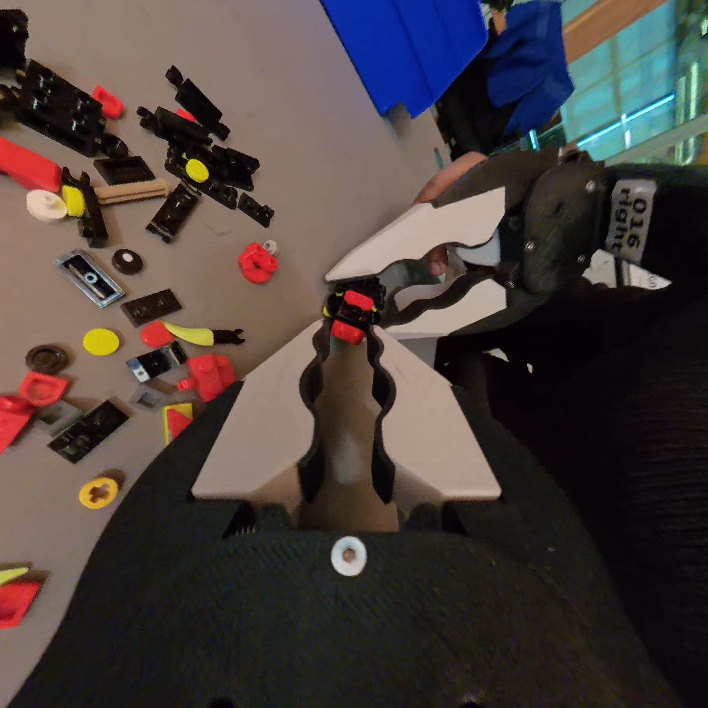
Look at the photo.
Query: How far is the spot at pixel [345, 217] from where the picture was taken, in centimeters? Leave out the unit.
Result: 21.1
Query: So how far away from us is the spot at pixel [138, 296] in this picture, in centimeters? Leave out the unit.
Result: 10.0
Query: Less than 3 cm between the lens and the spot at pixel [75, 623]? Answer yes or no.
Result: no
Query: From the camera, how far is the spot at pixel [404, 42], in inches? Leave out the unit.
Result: 9.7
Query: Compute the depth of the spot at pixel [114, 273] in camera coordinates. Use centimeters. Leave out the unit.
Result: 9.5
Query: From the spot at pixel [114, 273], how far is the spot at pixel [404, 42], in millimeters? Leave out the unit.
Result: 303
